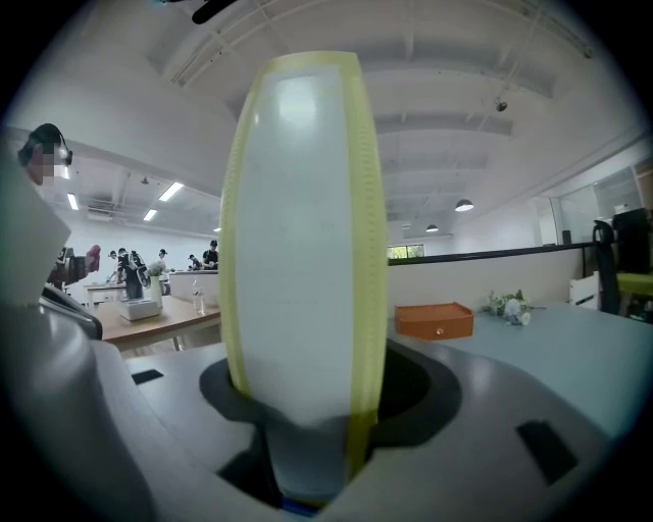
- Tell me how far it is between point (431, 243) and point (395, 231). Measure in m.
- 1.486 m
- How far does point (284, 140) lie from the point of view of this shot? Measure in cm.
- 5.3 cm
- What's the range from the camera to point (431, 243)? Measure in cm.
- 529.3 cm
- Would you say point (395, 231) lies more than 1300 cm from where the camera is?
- no
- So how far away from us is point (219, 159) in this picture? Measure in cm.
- 199.9 cm
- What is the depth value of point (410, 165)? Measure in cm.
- 338.9 cm
